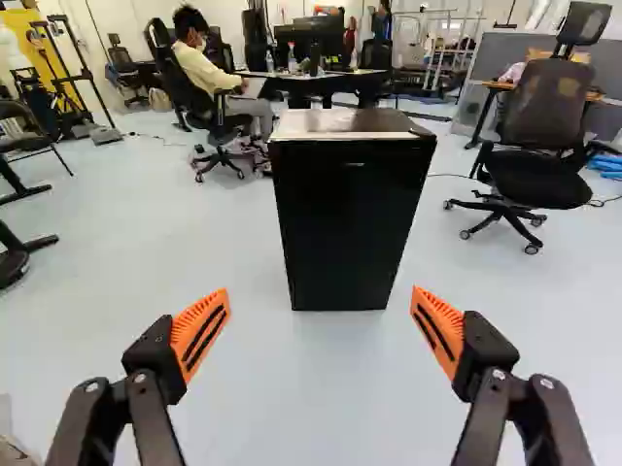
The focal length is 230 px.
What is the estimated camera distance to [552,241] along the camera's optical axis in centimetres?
152.4

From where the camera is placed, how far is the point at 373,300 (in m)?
1.093

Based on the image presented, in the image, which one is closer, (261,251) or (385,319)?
(385,319)

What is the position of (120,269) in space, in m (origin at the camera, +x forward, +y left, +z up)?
(1.371, 1.191, -0.162)

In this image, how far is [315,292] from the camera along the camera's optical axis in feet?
3.453

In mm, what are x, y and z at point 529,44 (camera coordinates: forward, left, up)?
(2438, -2299, 2188)

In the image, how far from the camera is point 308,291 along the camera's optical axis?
1.048 metres

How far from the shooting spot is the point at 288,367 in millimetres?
925

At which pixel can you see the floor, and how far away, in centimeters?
[126, 252], 148.8 centimeters

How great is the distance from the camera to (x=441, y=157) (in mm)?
2689

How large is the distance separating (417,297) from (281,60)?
279.7 cm

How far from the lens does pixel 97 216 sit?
185.4 cm

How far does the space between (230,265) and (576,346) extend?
173.2 centimetres

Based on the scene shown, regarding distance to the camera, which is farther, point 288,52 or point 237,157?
point 237,157

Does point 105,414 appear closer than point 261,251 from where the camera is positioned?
Yes

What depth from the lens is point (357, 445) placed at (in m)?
0.736

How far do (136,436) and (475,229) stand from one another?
1.820m

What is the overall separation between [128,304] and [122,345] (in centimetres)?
24.1
